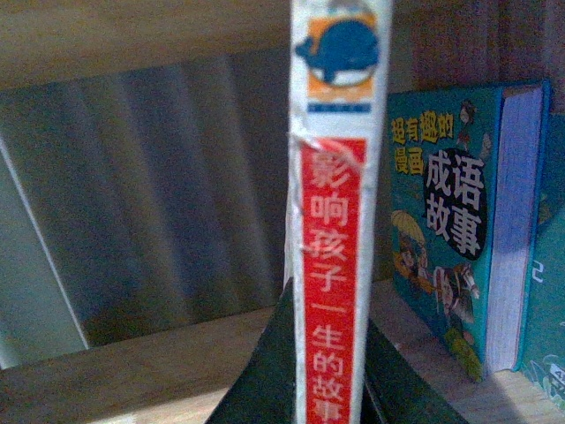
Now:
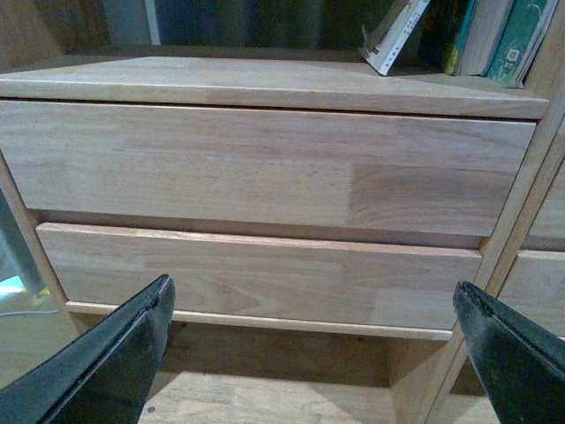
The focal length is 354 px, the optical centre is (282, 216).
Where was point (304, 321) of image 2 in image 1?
out of view
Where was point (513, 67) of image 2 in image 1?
out of view
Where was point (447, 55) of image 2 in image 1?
[459, 350]
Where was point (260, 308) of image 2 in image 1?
out of view
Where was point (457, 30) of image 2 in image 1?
[467, 332]
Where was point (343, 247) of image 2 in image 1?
out of view
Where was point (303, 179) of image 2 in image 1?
out of view
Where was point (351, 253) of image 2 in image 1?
out of view
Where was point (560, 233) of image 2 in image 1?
out of view
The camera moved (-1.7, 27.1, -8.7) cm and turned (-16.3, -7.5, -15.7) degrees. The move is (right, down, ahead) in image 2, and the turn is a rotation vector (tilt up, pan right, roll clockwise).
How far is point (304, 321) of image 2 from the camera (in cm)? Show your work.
In image 1: out of view, so can't triangulate
Depth by eye ≈ 49.5 cm
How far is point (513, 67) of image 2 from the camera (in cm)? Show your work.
In image 1: out of view, so can't triangulate
Depth by eye ≈ 35.4 cm
